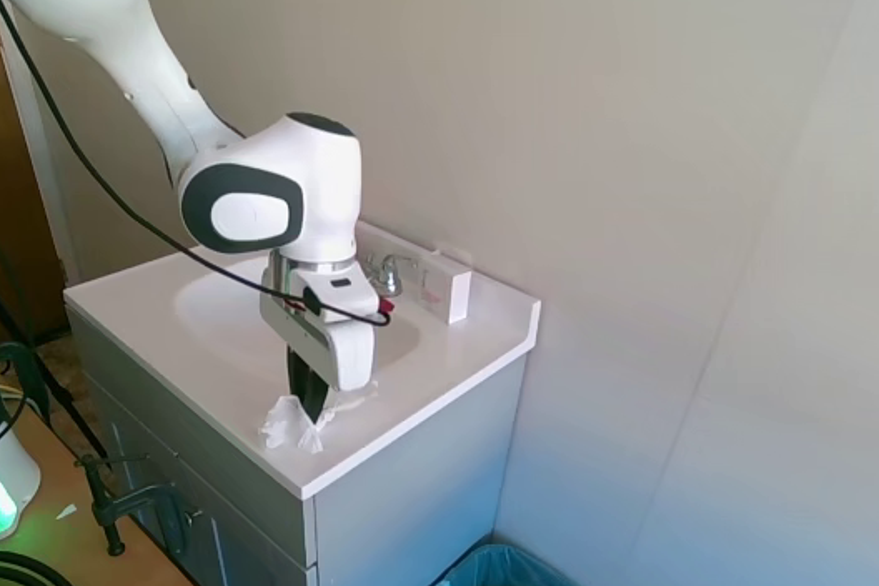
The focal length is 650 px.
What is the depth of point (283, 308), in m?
0.74
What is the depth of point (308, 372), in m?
0.73
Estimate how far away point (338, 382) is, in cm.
66.3
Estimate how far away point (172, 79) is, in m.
0.62
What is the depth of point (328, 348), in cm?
66.8
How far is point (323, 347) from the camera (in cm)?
67.7
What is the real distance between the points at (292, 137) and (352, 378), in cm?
23.9
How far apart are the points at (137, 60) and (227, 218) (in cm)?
17.1
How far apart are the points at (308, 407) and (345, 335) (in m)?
0.14
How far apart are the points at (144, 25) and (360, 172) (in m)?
0.23
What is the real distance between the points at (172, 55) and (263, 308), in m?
0.29
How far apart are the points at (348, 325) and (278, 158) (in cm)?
17.0
